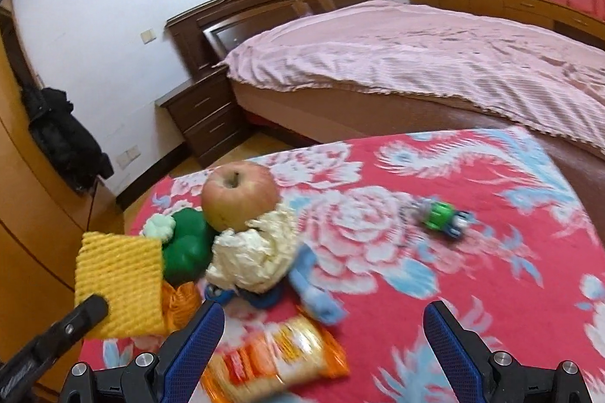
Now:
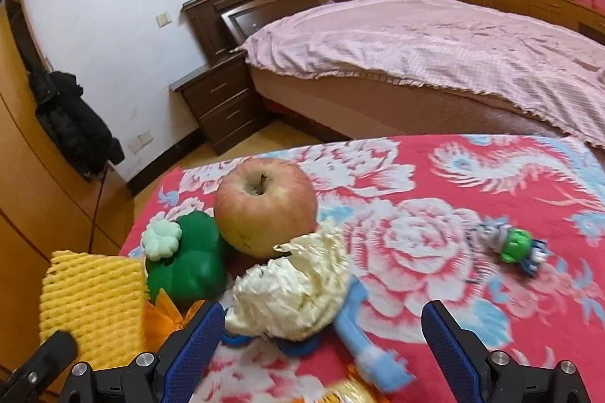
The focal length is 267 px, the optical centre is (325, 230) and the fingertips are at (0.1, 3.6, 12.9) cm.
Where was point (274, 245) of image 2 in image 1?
[244, 221]
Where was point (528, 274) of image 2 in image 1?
[452, 237]
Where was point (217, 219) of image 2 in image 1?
[204, 211]
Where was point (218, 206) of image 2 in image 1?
[203, 198]
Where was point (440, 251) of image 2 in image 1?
[377, 225]
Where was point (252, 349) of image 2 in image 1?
[231, 306]
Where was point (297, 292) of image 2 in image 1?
[259, 250]
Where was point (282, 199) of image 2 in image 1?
[251, 189]
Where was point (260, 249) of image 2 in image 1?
[235, 226]
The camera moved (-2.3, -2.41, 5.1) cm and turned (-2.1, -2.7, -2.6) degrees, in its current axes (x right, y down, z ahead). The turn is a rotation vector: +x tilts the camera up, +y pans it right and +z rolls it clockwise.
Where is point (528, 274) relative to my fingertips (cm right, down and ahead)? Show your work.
Same point in image 1: (452, 237)
Lens distortion: too large to triangulate
Depth by eye ≈ 13.4 cm
Right of the camera ≈ 13.2 cm
Down from the camera ≈ 2.9 cm
From the fingertips = (right, down, depth) - fingertips = (13.2, 2.9, 13.4) - (0.1, 3.6, 12.9) = (13.1, -0.7, 0.5) cm
Between the fingers? no
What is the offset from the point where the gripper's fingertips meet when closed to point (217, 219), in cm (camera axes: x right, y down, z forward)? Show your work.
Same point in image 1: (204, 211)
Lens distortion: too large to triangulate
Depth by eye ≈ 16.2 cm
Right of the camera ≈ -7.0 cm
Down from the camera ≈ -0.7 cm
From the fingertips = (right, down, depth) - fingertips = (-7.0, -0.7, 16.2) - (0.1, 3.6, 12.9) = (-7.1, -4.3, 3.3) cm
Between the fingers? no
